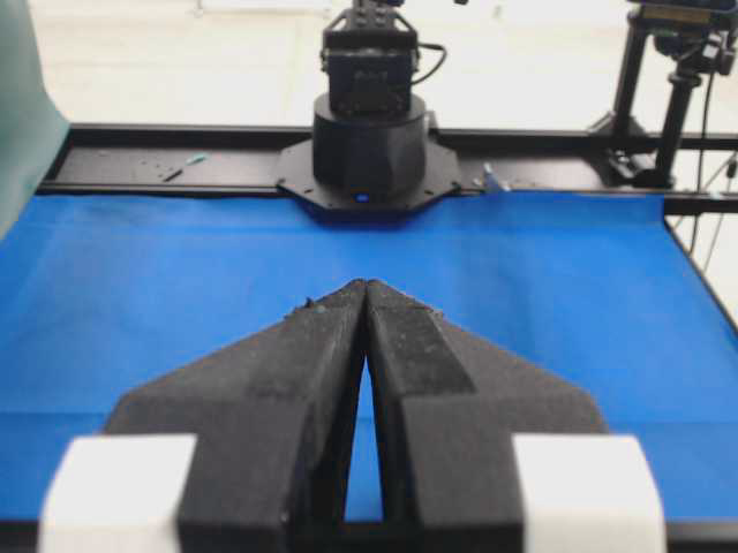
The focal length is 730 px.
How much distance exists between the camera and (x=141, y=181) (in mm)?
841

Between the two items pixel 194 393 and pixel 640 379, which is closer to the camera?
pixel 194 393

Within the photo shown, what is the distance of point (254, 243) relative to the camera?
725 mm

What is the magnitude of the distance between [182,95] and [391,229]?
7.156ft

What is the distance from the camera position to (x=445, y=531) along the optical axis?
0.250 ft

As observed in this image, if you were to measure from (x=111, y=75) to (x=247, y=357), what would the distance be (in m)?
3.051

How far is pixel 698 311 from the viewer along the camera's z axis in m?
0.639

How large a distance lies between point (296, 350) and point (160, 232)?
661 millimetres

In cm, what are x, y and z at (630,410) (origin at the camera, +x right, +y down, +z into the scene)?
(20.2, 10.2, 54.0)

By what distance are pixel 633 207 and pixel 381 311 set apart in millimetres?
696

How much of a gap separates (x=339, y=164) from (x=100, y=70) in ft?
8.233

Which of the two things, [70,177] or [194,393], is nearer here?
[194,393]

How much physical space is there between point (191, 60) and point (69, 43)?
0.632 meters

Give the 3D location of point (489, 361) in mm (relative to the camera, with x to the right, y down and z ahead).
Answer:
(19, 13, 105)

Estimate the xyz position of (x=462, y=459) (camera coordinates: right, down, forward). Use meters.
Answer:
(0.012, 0.021, 0.083)

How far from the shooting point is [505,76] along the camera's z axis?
9.192 ft

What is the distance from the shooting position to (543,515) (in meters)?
0.073

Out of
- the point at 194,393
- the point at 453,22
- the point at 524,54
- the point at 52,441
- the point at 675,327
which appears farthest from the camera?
the point at 453,22

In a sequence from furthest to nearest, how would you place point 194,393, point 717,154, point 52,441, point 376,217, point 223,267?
point 717,154 → point 376,217 → point 223,267 → point 52,441 → point 194,393

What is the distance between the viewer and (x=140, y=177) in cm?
84.8

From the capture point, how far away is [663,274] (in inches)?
27.04

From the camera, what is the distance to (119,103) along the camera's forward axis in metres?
2.656

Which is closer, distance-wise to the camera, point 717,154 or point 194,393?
point 194,393
